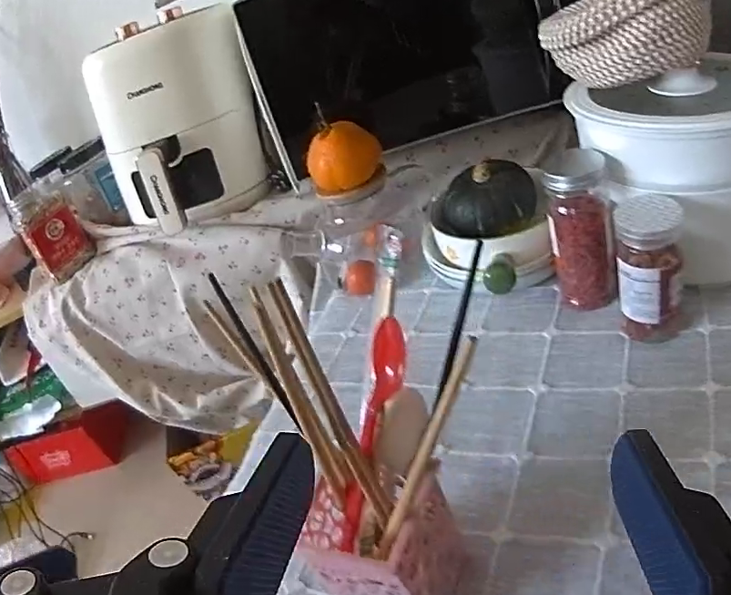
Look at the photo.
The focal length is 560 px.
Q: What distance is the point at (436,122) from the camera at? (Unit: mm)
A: 671 millimeters
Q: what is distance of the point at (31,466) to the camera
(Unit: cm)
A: 106.0 centimeters
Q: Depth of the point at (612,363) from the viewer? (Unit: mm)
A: 446 millimeters
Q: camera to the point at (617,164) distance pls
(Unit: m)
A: 0.439 meters
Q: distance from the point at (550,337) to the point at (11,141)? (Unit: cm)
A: 105.6 centimeters
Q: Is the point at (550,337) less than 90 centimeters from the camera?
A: Yes
